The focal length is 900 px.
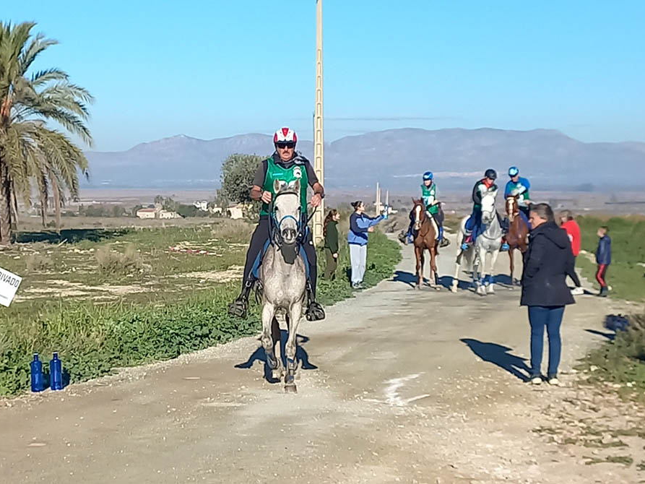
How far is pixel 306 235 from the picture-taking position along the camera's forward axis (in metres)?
10.4

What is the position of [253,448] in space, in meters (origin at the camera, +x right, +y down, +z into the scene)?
(-0.62, 1.85, 7.99)

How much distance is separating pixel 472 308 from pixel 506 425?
30.3 ft

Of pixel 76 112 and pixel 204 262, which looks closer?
pixel 204 262

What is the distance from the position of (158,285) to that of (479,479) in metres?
17.5

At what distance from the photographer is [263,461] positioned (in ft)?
25.0

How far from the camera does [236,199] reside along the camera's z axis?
73.3m

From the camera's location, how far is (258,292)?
35.8 ft

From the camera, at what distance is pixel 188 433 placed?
27.9 feet

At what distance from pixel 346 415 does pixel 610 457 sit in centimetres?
267

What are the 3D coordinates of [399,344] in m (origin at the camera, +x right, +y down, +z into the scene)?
(1.17, 1.56, 13.75)

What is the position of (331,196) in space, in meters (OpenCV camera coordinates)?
(0.34, -1.64, 32.65)

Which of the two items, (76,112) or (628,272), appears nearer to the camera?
(628,272)

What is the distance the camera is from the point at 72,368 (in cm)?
1130

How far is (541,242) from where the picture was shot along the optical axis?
35.8 feet

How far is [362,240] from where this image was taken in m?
21.9

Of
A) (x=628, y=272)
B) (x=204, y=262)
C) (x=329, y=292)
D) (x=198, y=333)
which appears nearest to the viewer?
(x=198, y=333)

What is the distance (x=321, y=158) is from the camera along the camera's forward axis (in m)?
28.4

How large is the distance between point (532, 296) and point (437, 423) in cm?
264

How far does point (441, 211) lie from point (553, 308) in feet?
39.9

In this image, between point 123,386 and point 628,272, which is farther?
point 628,272

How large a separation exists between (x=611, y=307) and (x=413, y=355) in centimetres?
695

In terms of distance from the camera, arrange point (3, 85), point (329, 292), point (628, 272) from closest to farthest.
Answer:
1. point (329, 292)
2. point (628, 272)
3. point (3, 85)
